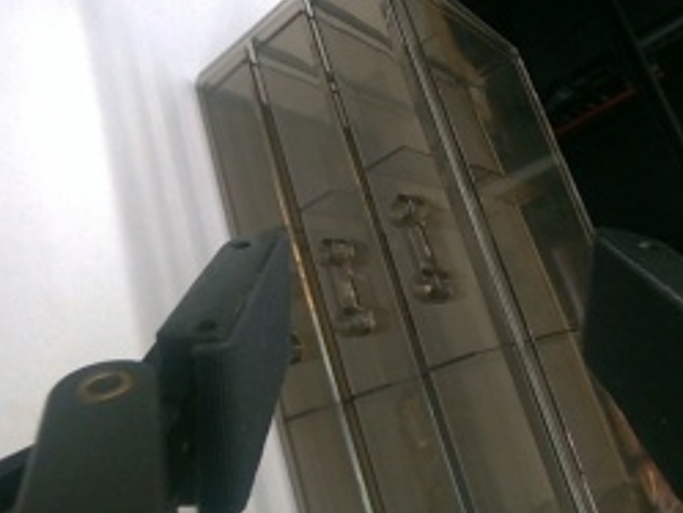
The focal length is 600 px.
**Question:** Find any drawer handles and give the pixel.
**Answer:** x=423, y=245

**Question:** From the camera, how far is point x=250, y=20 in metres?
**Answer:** 0.324 m

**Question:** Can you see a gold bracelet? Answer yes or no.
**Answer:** no

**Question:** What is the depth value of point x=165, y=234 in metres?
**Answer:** 0.228 m

